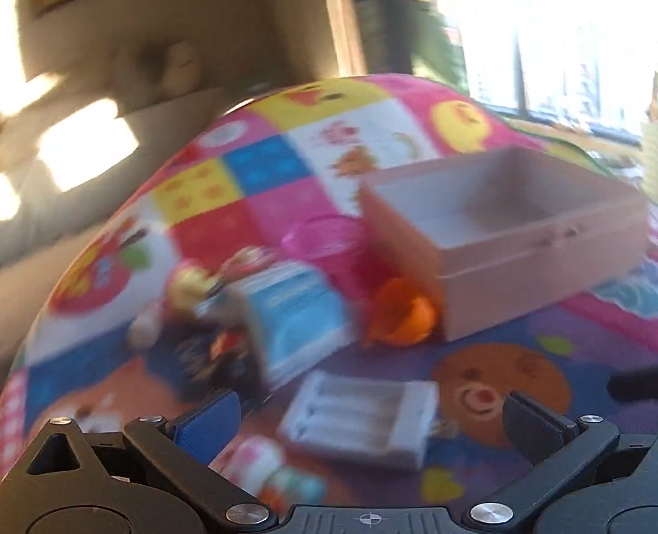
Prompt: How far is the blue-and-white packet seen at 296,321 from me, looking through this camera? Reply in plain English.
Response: 258 millimetres, roughly.

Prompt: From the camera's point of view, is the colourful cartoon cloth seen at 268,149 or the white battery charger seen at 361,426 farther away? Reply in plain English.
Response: The colourful cartoon cloth lies farther out.

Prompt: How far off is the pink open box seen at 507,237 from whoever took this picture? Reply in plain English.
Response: Maybe 238 millimetres.

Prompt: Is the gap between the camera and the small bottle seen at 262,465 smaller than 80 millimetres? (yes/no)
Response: no

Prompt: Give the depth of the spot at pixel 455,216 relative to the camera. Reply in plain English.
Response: Somewhere near 432 millimetres.

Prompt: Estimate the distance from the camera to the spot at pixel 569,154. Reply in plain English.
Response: Close to 598 millimetres.

